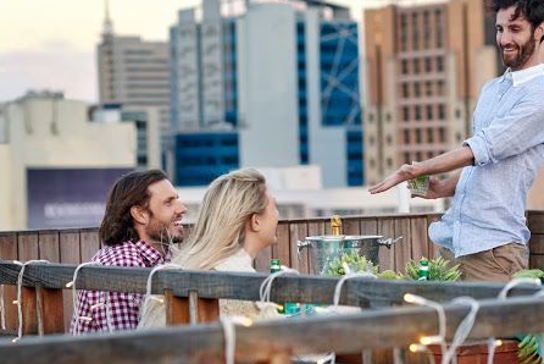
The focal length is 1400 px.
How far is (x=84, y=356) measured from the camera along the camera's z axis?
6.86 feet

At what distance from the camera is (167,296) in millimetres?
3234

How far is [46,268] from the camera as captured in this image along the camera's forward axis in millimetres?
3588

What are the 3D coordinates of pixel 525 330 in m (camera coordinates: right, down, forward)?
(0.43, 0.25, 2.37)

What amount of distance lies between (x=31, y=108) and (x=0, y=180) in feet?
18.0

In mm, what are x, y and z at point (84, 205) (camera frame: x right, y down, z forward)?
(-9281, 1176, 69950)

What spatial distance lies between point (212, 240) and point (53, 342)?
174cm

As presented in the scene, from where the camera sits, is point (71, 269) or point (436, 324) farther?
point (71, 269)

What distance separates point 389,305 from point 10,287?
11.9 ft

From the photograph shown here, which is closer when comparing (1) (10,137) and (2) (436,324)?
(2) (436,324)

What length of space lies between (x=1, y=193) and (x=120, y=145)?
914 cm

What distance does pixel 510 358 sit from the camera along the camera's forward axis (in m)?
3.49

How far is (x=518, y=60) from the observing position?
14.5 ft

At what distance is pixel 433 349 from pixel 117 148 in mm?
62163

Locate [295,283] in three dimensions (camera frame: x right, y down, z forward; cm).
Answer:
(5, 21, 284)

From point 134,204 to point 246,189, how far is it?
688 mm

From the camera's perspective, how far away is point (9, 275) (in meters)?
3.71

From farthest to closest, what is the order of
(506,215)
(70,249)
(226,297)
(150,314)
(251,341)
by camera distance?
(70,249) > (506,215) > (150,314) > (226,297) > (251,341)

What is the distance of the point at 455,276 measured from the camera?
388 cm

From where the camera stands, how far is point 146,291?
3.25 m

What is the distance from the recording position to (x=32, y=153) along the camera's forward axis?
61757 mm

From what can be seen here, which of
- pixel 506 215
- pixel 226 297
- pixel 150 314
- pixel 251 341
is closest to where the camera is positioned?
pixel 251 341

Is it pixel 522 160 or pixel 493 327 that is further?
pixel 522 160
